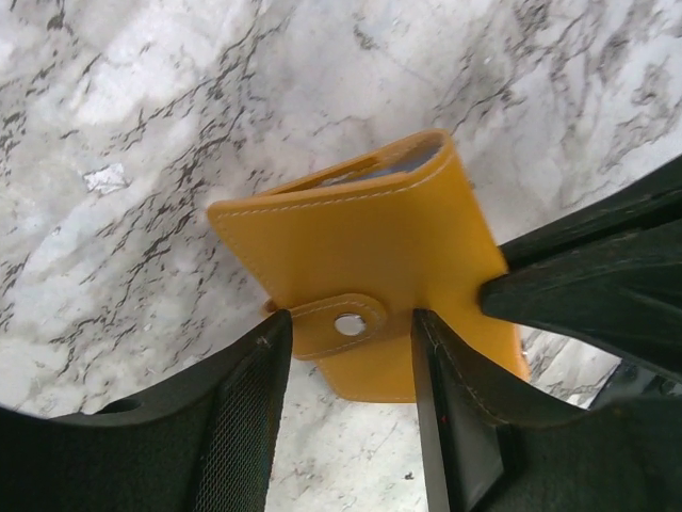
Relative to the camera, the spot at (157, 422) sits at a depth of 6.1 cm.
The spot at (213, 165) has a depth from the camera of 15.6 cm.
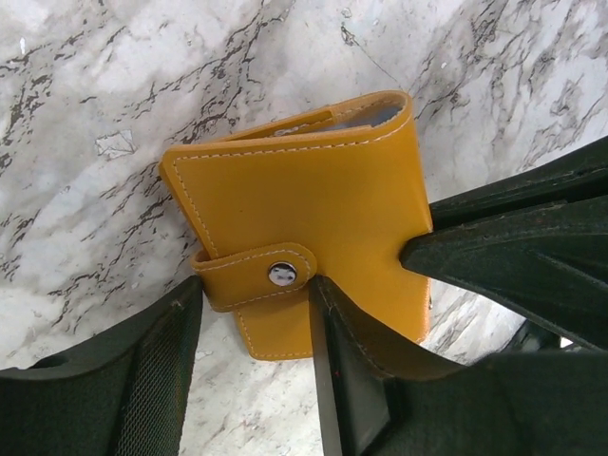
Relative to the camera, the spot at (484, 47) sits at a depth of 21.0 cm.
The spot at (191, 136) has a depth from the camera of 14.1 cm.
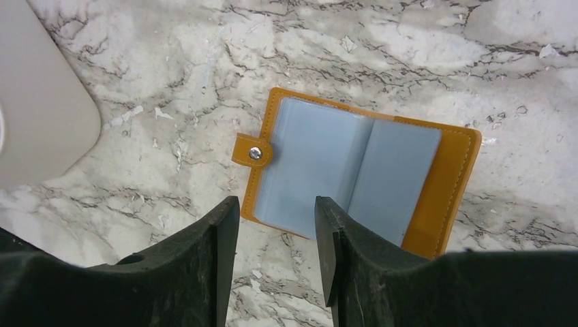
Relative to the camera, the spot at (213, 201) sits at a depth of 24.4 cm.
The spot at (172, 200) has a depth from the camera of 25.2 cm.
